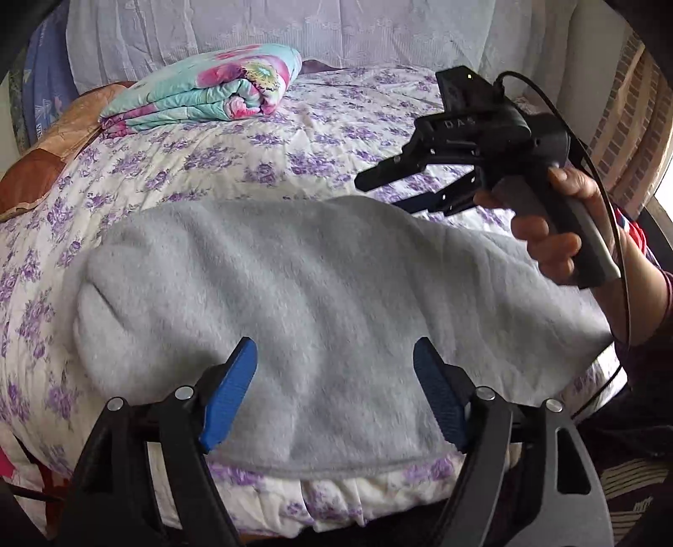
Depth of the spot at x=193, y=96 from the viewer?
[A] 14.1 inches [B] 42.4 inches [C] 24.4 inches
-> A
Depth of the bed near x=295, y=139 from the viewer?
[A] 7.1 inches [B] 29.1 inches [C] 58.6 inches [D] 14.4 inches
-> D
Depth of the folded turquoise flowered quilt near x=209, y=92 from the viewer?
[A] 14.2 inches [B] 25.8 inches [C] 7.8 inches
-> A
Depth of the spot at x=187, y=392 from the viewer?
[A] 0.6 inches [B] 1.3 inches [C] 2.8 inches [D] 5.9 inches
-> C
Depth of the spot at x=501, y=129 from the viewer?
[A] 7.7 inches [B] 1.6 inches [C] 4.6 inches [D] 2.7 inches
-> C
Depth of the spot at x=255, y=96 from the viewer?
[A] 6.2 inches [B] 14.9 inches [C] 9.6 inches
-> B
